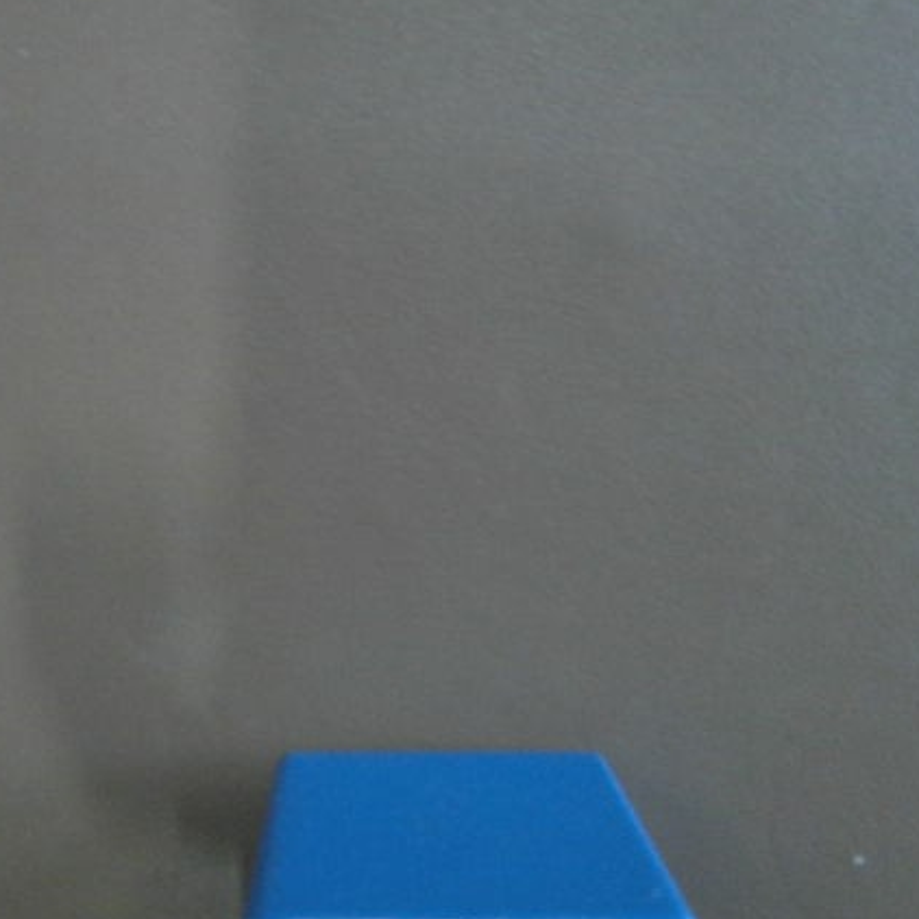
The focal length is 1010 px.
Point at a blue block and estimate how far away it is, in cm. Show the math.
Pixel: (406, 865)
Edge pixels: (260, 863), (660, 863)
Size in pixels = 660 - 260 = 400 px
True size: about 4.7 cm
Distance from the camera = focal length * true size / size in pixels = 1010 * 4.7 / 400 = 11.9 cm
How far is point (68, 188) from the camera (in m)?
0.163
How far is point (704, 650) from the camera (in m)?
0.160
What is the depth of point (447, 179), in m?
0.157
